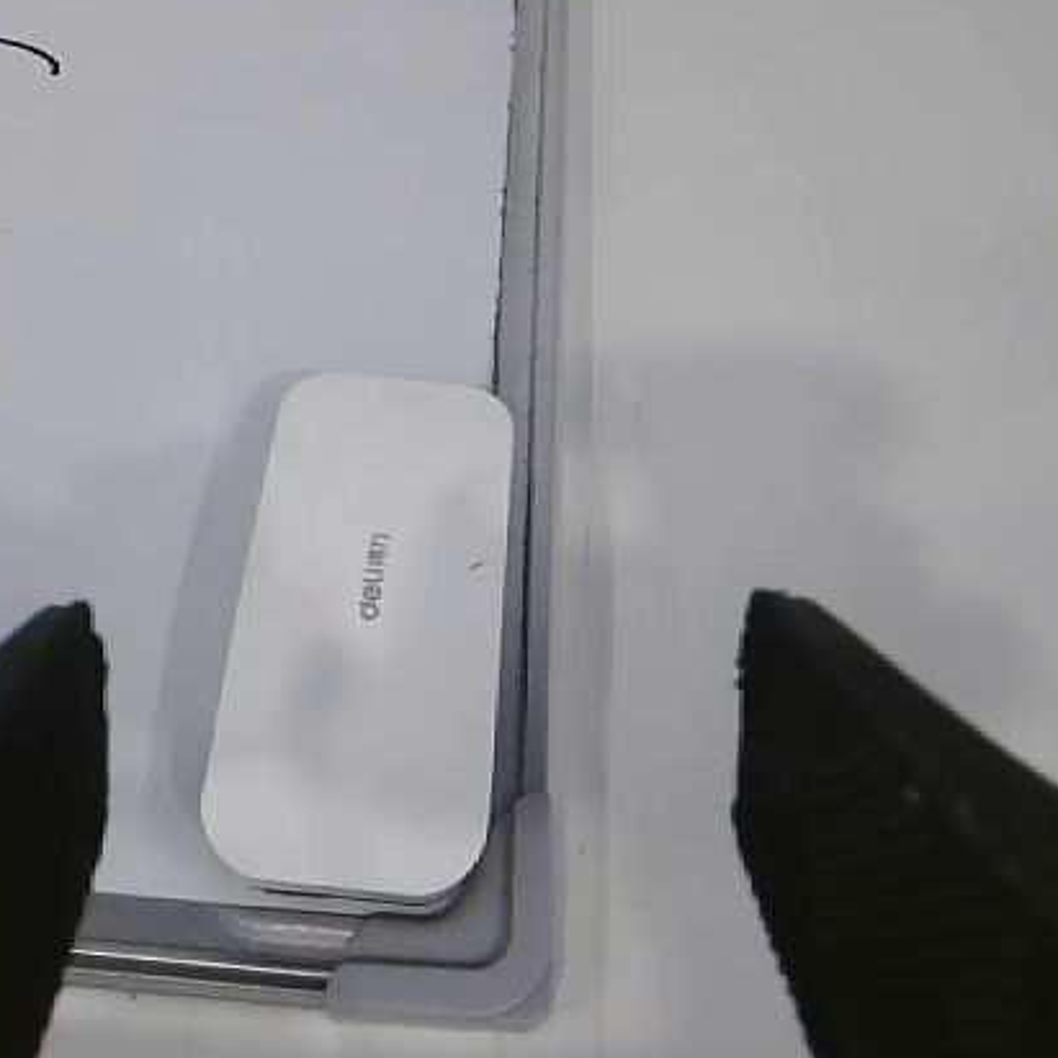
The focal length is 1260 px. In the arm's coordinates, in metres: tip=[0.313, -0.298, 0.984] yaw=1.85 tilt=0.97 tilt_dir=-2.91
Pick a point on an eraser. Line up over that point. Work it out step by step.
Eraser: at (364, 634)
Where the gripper would land: (348, 959)
Gap right in the picture ≈ 0.002 m
Gap up in the picture ≈ 0.064 m
Picture right, in the arm's axes = (cos(yaw), sin(yaw)) = (cos(1.85), sin(1.85)) = (-0.276, 0.961)
Picture up, in the arm's axes = (-sin(yaw), cos(yaw)) = (-0.961, -0.276)
Move = gap right * picture right + gap up * picture up = 0.002 * (-0.276, 0.961) + 0.064 * (-0.961, -0.276) = (-0.062, -0.016) m
Goal = tip + move = (0.313, -0.298) + (-0.062, -0.016) = (0.251, -0.314) m
Distance to move = sqrt((-0.062)^2 + (-0.016)^2) = 0.064 m
Lined up before moving (within 0.02 m)? 0.064 >= 0.02, so no
